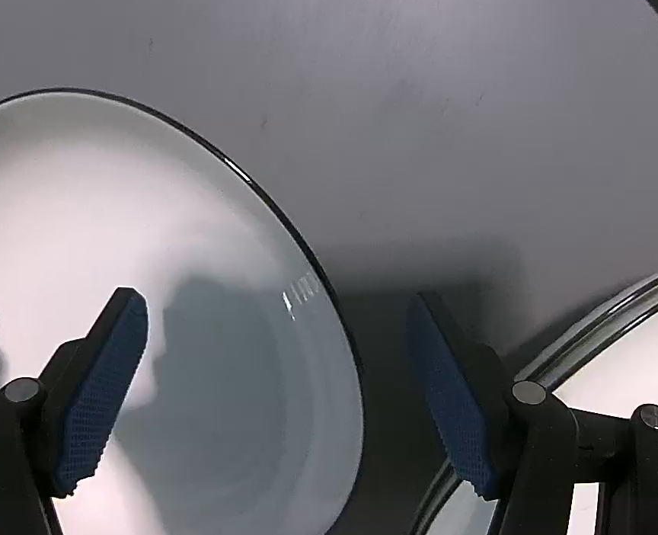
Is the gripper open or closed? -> Open
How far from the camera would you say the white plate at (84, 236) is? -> Roughly 14 cm
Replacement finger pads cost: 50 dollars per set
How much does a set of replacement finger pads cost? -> 50 dollars
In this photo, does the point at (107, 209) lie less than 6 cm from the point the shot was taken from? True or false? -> False
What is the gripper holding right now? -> Nothing
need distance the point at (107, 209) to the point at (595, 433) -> Roughly 14 cm
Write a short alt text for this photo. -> A robot gripper with blue finger pads hovers above dark-rimmed white dishes on a grey surface.
